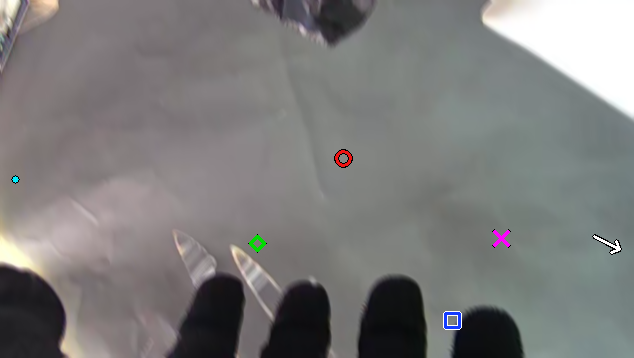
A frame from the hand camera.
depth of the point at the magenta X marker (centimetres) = 58.9
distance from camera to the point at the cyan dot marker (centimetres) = 95.8
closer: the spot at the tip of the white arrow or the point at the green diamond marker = spot at the tip of the white arrow
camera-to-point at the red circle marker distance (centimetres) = 67.7
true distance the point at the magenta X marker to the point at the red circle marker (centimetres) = 22.4
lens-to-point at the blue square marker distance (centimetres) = 58.9
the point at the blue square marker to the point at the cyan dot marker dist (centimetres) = 91.3
